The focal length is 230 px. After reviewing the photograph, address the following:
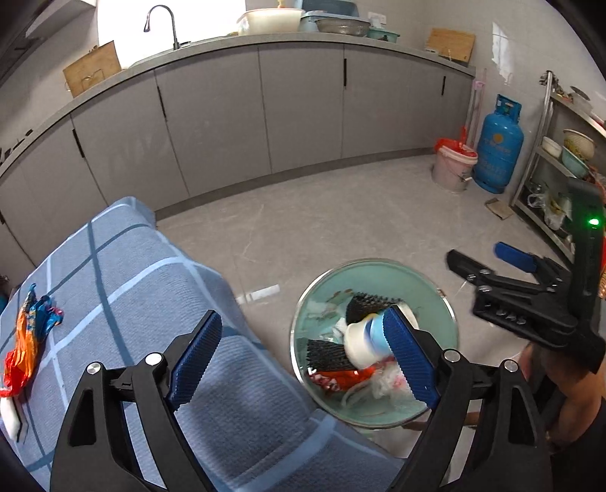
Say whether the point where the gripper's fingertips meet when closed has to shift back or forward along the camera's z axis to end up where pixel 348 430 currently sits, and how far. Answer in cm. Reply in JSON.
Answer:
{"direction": "forward", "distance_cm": 2.4}

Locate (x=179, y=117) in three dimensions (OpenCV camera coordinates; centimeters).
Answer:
(-49.9, -54.2, 75.8)

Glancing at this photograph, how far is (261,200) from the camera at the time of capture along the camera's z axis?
112.0 cm

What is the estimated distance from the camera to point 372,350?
0.26 m

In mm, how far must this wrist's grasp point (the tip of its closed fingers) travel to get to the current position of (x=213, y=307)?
95

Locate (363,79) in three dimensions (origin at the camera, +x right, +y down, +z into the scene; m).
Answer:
(0.317, -0.856, 0.927)

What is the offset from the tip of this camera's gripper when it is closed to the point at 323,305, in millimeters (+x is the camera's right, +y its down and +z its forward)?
(35, 52, 219)

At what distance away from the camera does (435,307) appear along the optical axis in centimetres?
28.5

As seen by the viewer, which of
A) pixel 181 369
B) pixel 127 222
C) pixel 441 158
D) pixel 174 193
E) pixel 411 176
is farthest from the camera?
pixel 411 176

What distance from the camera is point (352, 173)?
1271 millimetres

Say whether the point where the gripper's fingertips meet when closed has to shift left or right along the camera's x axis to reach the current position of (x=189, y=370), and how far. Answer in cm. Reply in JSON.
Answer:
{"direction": "left", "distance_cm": 4.2}

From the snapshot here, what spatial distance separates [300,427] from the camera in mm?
113

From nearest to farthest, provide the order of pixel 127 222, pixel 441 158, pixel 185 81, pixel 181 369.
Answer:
pixel 181 369
pixel 127 222
pixel 185 81
pixel 441 158

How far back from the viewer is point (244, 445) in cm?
10.1

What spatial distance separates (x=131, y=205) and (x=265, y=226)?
0.67 m

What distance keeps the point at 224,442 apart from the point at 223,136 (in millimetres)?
1053

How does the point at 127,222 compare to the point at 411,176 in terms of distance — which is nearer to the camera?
the point at 127,222

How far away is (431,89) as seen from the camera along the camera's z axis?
3.515 ft

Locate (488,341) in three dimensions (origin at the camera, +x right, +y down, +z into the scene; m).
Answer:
(0.639, 0.316, 0.560)

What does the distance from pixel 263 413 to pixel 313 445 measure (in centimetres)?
3.7

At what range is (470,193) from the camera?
45.32 inches

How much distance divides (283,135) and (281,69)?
1.073 ft

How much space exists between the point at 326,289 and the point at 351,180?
1.03 metres

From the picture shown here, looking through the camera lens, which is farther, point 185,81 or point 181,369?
point 185,81

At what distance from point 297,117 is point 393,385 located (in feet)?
3.56

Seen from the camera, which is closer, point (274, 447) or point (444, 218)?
point (274, 447)

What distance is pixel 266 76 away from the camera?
0.78 m
